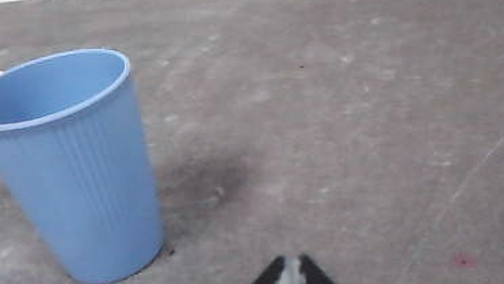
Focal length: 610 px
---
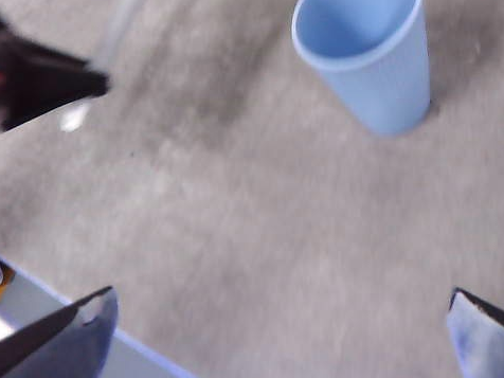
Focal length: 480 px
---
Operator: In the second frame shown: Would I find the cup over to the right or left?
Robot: right
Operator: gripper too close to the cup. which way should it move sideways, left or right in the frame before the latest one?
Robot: right
